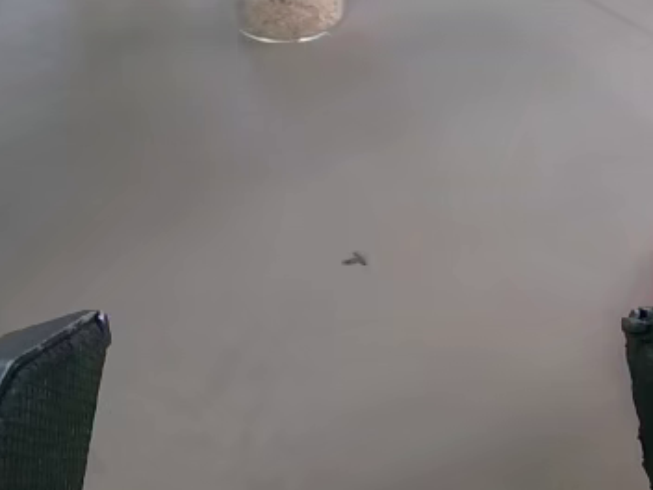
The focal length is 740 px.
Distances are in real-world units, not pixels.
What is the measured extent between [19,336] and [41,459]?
0.054ft

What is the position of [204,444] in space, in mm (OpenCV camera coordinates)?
(-37, 61, 220)

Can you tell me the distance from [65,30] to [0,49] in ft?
0.12

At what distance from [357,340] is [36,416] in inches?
7.07

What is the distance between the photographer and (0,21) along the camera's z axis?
16.64 inches

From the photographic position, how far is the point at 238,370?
241 mm

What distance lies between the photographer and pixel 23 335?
0.09m

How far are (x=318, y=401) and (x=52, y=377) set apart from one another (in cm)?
15.9

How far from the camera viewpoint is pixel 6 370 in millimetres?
70

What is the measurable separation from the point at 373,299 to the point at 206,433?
7.6 cm

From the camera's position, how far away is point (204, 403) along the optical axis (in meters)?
0.23

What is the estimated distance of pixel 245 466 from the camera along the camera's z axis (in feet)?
0.70

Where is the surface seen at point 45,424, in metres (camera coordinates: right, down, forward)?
(-0.030, 0.019, 0.075)

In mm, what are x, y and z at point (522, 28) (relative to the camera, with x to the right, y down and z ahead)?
(101, -112, 388)

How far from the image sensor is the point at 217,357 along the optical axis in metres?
0.24

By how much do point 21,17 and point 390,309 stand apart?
305 mm

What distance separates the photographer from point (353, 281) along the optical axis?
0.27 meters

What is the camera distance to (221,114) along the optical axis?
348 millimetres
